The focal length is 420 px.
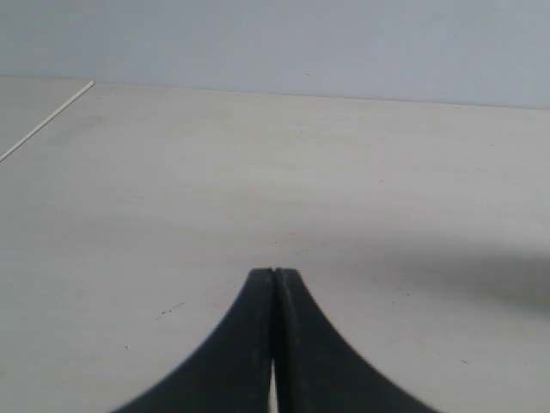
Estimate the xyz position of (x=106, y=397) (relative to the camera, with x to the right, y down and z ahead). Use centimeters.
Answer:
(-10.6, 13.4, 27.2)

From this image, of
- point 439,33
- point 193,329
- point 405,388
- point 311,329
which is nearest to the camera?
point 311,329

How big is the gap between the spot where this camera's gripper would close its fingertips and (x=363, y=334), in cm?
21.6

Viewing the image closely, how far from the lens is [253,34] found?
621 millimetres

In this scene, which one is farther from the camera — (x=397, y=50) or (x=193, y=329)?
(x=397, y=50)

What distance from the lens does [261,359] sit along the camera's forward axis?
0.07 meters

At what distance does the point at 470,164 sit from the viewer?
509 mm

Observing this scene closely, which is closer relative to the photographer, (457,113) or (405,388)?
(405,388)

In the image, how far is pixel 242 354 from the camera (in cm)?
7.5

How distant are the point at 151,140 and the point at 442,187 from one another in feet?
1.17

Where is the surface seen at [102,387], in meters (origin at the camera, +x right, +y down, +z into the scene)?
(-0.111, 0.130, 0.278)

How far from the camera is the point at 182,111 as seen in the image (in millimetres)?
615

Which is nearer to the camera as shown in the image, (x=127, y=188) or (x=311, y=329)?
(x=311, y=329)

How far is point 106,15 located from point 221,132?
259 mm

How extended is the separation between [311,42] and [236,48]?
0.11 m

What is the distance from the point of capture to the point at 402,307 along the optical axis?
33.2 cm

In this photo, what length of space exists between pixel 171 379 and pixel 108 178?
440mm

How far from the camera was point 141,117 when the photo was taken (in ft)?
1.96

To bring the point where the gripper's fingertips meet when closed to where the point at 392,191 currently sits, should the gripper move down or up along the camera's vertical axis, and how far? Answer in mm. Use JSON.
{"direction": "up", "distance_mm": 27}

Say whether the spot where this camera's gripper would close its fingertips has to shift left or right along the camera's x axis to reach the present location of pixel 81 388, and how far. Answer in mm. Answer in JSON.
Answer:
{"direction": "left", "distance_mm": 126}

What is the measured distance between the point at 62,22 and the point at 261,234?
1.596ft

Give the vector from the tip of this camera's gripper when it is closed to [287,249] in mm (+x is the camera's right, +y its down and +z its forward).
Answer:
(11, 24, 263)

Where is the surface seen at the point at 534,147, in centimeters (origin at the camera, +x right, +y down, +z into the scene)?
(33.4, -5.1, 54.8)

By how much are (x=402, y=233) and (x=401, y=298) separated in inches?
3.20

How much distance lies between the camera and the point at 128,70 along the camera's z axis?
0.67m

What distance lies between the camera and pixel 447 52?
0.61 meters

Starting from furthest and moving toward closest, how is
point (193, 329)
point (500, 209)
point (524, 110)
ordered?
1. point (524, 110)
2. point (500, 209)
3. point (193, 329)
